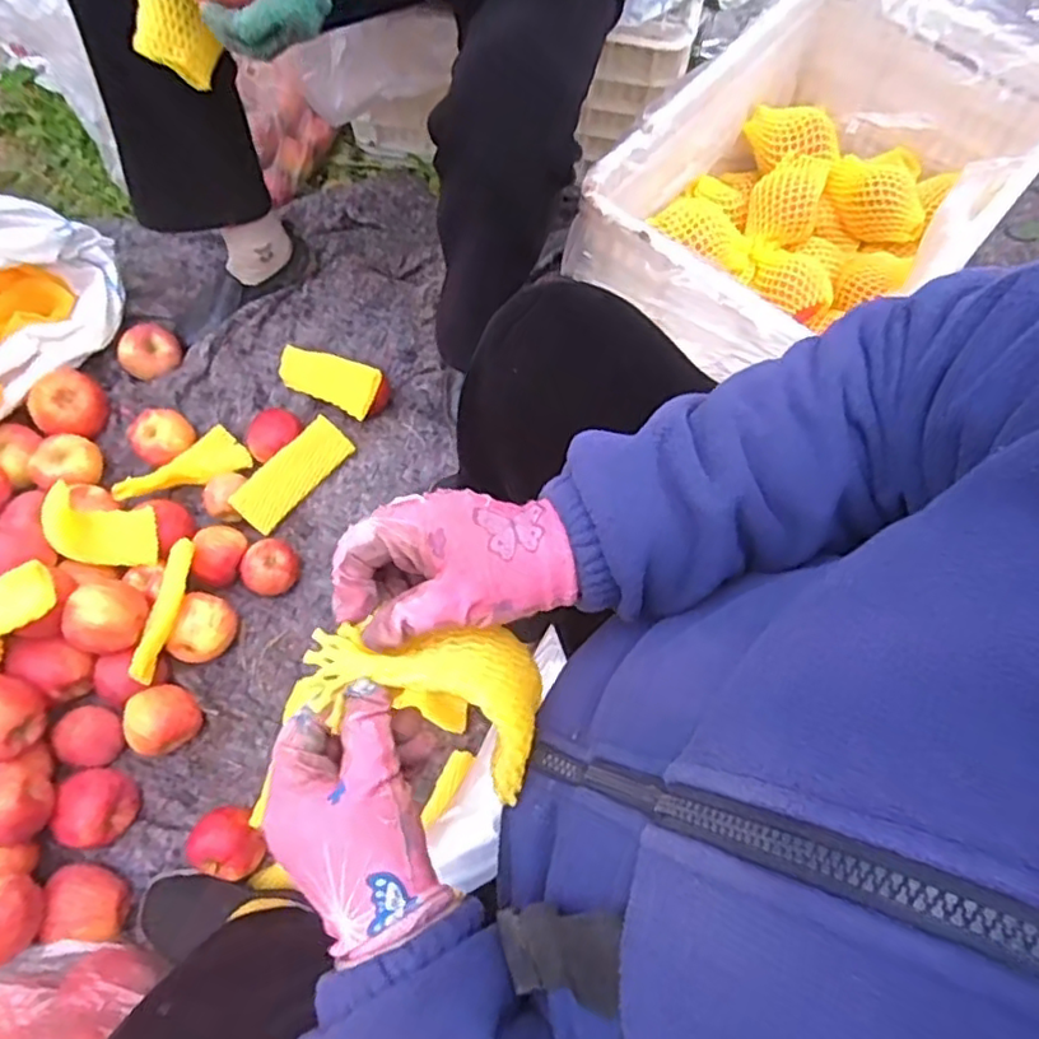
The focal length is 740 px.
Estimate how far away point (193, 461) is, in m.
0.89
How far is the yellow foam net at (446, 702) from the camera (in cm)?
35.9
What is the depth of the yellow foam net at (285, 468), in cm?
91.4
